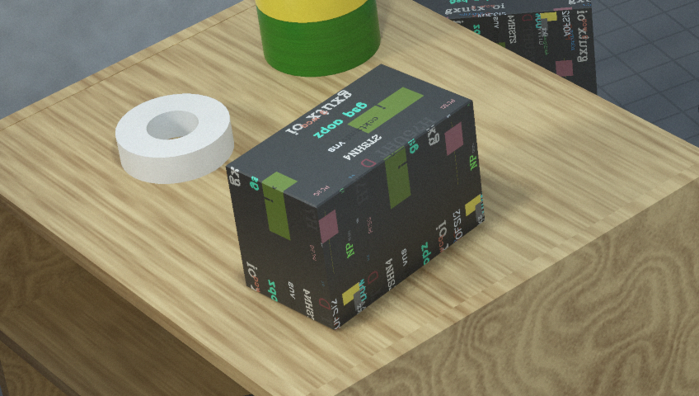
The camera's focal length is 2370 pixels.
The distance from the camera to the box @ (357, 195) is 1.25 m.
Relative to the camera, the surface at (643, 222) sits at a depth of 1.34 m.
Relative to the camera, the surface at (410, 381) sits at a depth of 1.26 m.
